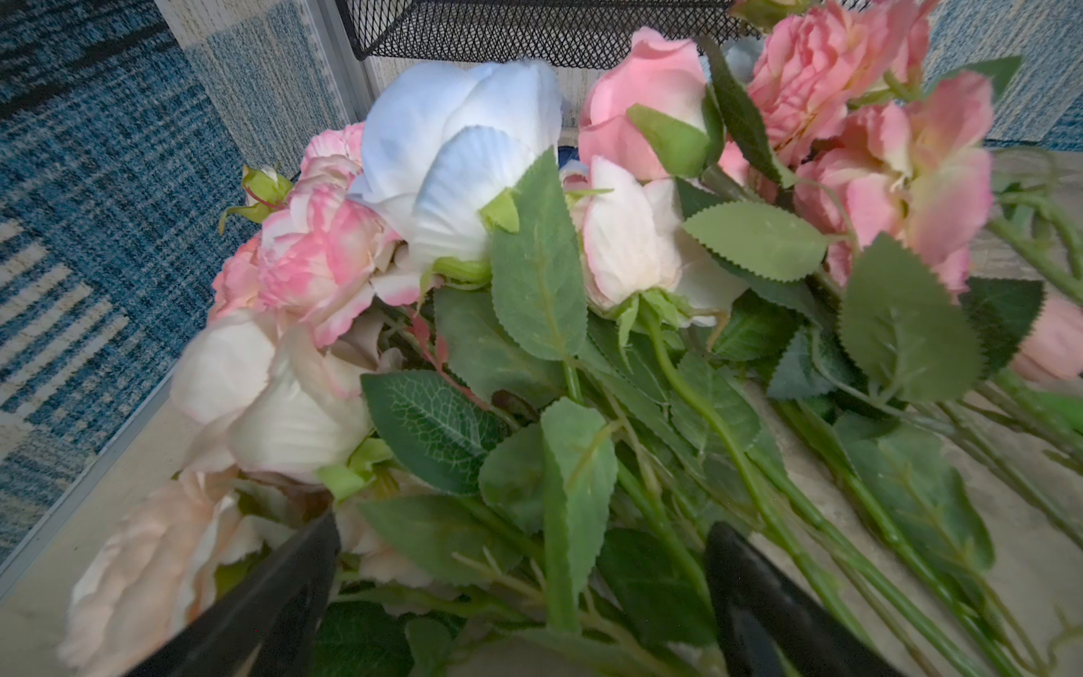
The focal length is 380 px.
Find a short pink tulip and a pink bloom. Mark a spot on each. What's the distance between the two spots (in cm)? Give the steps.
Short pink tulip: at (908, 165), depth ≈ 12.7 cm
Pink bloom: at (660, 78), depth ≈ 14.6 cm
Offset in the image plane ≈ 8.6 cm
Depth offset = 14.6 - 12.7 = 1.9 cm
Total distance = √(offset in the image plane² + depth offset²) = √(8.6² + 1.9²) = 8.8 cm
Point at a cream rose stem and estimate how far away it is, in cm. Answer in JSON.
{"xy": [757, 495], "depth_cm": 11.8}
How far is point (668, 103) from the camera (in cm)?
14.4
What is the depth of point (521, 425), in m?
0.13
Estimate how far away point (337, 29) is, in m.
0.35
